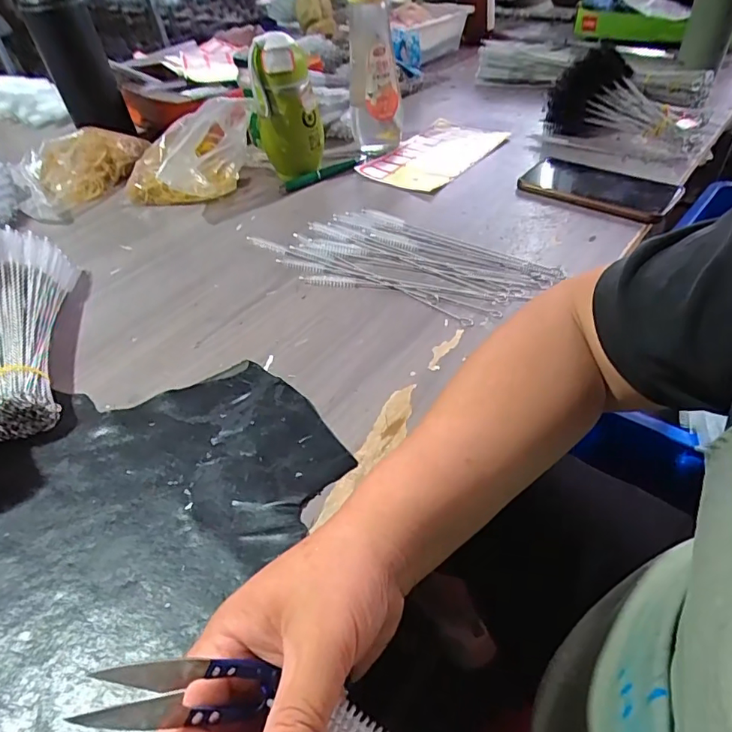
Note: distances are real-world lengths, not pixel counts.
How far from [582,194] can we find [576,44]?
0.634 m

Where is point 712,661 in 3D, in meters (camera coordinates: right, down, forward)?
(0.115, 0.098, 0.164)

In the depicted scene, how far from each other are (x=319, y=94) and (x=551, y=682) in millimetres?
730

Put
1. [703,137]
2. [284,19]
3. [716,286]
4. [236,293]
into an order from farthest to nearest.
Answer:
1. [284,19]
2. [703,137]
3. [236,293]
4. [716,286]

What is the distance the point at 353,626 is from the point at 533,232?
44.8 centimetres

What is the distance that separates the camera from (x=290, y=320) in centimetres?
46.6

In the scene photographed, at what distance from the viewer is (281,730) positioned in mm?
181

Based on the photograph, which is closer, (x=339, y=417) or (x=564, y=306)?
(x=564, y=306)

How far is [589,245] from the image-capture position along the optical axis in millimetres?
505

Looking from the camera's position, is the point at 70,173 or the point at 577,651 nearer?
the point at 577,651

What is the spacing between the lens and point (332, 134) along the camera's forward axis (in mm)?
739

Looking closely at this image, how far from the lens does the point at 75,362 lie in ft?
1.470

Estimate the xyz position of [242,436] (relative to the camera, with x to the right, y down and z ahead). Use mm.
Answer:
(-90, 52, 373)

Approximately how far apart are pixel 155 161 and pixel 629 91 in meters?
0.618

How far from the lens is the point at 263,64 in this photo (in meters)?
0.553

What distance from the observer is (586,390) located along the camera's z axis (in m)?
0.298

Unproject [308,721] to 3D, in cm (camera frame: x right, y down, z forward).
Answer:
(-2.1, 13.0, 18.3)

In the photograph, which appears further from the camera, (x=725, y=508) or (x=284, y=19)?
(x=284, y=19)

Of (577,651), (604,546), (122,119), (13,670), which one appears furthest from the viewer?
(122,119)

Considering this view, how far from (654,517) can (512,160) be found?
0.463m

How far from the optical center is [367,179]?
642mm

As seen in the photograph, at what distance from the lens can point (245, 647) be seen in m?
0.211

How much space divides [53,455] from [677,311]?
0.419m
